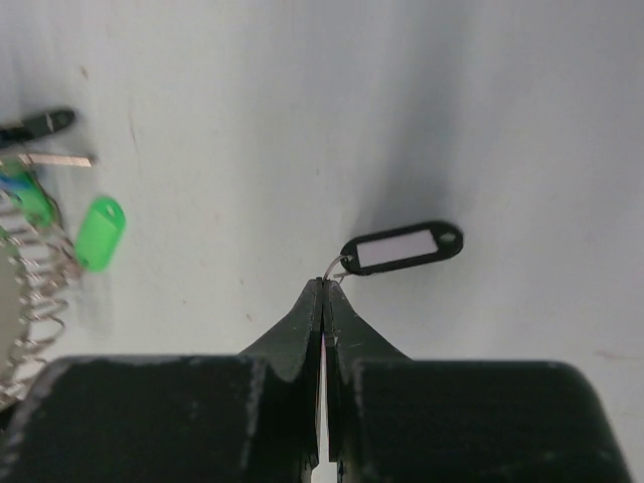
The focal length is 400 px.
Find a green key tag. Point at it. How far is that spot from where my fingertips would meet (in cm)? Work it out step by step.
Where the fingertips would meet: pixel (323, 288), depth ≈ 14.9 cm
Green key tag: pixel (104, 223), depth ≈ 21.3 cm
Forward = object depth − fingertip depth = 21.3 − 14.9 = 6.4 cm
Right of the fingertips ≈ -12.0 cm
Down from the fingertips ≈ -2.8 cm
Distance = √(forward² + right² + down²) = √(6.4² + (-12.0)² + (-2.8)²) = 13.9 cm
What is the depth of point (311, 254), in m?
0.183
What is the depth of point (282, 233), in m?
0.185
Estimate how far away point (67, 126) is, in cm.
19.4
